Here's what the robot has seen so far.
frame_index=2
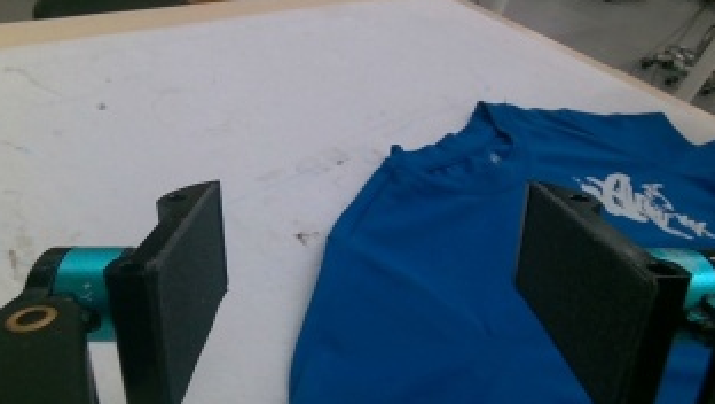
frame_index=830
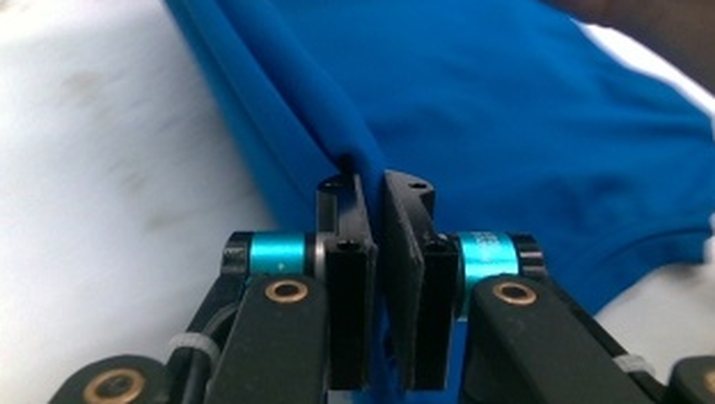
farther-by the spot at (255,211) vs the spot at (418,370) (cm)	8
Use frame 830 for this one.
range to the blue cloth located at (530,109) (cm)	27
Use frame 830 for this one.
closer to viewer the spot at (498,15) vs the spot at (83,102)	spot at (83,102)
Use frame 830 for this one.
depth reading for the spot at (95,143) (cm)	17
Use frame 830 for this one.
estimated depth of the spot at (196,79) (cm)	20
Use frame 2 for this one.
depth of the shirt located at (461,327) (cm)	23
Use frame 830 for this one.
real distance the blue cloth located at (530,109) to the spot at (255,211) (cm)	17
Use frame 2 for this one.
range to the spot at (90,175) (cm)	25
